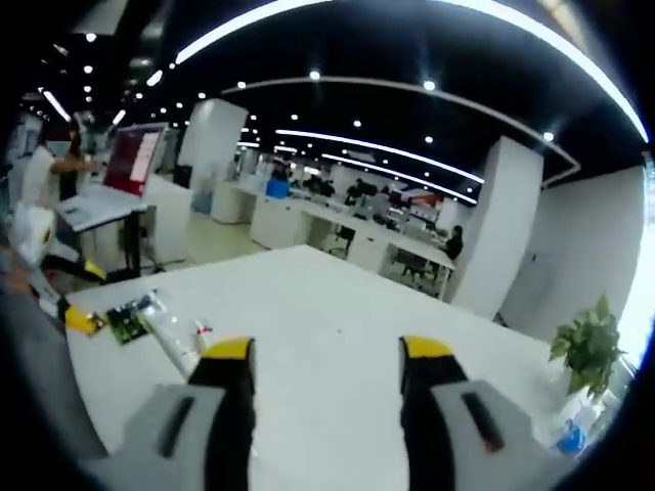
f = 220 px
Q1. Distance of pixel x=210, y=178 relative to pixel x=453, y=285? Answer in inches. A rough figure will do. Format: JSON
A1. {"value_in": 186}

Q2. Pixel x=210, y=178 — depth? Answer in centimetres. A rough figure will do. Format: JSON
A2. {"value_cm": 384}

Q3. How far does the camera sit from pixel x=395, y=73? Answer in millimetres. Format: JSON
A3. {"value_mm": 1966}

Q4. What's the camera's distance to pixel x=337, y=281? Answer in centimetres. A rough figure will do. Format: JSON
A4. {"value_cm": 85}

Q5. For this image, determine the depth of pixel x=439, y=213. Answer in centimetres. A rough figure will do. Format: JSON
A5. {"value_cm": 452}

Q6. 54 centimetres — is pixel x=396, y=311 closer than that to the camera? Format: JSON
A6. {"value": false}

